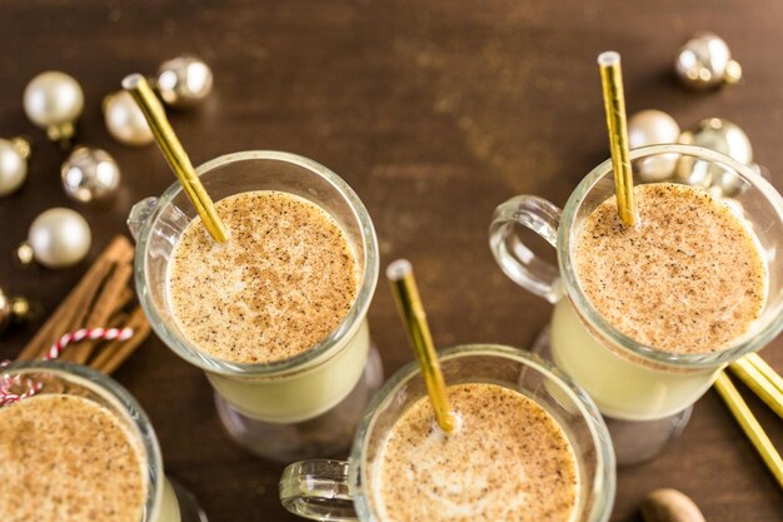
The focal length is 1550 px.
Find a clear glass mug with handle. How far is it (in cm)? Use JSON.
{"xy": [293, 383], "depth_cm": 55.1}
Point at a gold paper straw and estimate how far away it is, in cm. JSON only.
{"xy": [420, 338], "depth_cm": 48.6}
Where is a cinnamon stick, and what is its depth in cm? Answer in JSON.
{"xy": [79, 299], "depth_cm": 61.4}
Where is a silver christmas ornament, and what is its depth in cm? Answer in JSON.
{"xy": [722, 144], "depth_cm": 61.6}
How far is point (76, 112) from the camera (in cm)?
63.6
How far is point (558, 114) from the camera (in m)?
0.643
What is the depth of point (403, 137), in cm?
63.9
